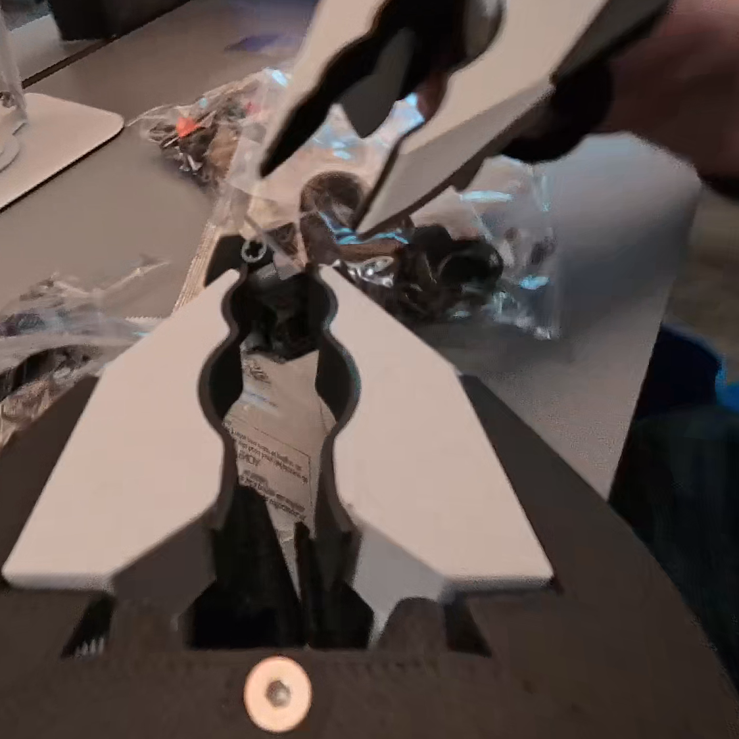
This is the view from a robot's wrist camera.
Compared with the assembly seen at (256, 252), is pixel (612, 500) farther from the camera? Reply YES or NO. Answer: YES
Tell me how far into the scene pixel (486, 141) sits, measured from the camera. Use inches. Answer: 5.9 inches.
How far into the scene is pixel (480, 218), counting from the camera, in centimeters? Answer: 29.5 centimeters from the camera.
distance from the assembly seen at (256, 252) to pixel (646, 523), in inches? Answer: About 13.2 inches.
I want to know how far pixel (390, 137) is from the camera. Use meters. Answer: The camera is 0.374 meters from pixel (390, 137).
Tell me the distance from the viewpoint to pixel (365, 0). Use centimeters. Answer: It's 15.8 centimeters away.
